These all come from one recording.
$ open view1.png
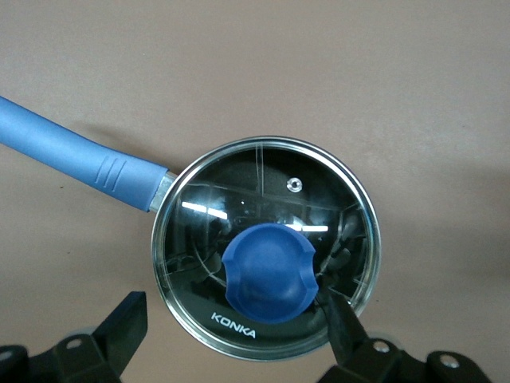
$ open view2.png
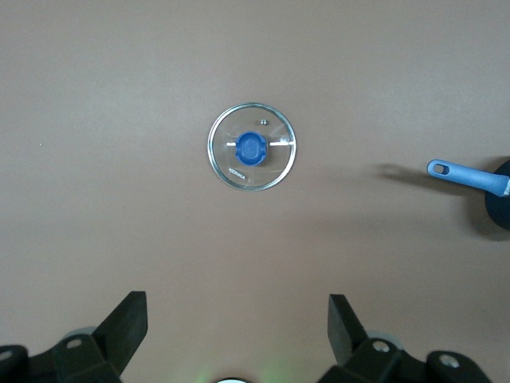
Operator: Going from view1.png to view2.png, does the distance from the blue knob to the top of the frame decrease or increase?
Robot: Decrease
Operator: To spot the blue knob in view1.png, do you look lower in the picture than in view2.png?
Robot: Yes
